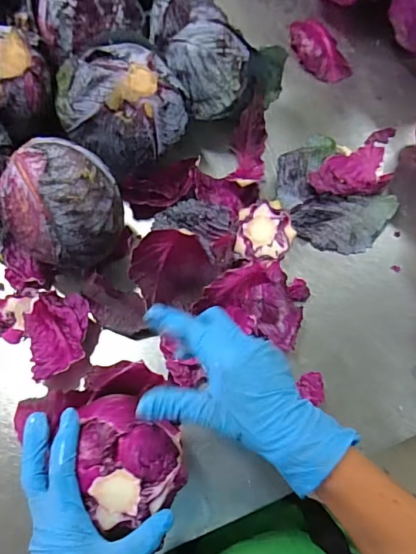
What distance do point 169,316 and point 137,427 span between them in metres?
0.10

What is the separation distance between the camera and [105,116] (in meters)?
0.50

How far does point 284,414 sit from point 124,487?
0.473 ft

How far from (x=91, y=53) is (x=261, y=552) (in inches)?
22.18

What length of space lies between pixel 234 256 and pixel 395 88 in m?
0.33

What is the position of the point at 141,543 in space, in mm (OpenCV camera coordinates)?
(-51, 207, 321)

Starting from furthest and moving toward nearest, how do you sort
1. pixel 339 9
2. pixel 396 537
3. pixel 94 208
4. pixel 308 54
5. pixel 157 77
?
1. pixel 339 9
2. pixel 308 54
3. pixel 157 77
4. pixel 94 208
5. pixel 396 537

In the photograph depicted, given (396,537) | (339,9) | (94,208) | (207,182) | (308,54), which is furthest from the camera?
(339,9)

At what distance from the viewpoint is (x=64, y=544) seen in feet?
1.02

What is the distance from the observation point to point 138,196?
1.852 ft

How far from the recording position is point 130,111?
0.49 m

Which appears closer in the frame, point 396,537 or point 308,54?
point 396,537

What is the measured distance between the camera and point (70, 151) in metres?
0.45

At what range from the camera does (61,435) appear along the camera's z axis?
348 millimetres

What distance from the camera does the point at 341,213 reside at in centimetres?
56.3

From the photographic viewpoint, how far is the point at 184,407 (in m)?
0.34

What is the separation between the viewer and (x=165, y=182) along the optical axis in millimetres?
571

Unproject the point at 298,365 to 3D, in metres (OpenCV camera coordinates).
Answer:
(0.102, 0.103, 0.502)

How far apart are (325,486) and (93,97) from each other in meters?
0.44

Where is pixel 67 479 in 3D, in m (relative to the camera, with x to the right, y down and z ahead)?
(-0.110, 0.160, 0.330)

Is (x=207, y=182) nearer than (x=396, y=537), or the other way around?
(x=396, y=537)

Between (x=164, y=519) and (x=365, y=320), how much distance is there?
1.044 ft

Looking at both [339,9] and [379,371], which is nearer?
[379,371]
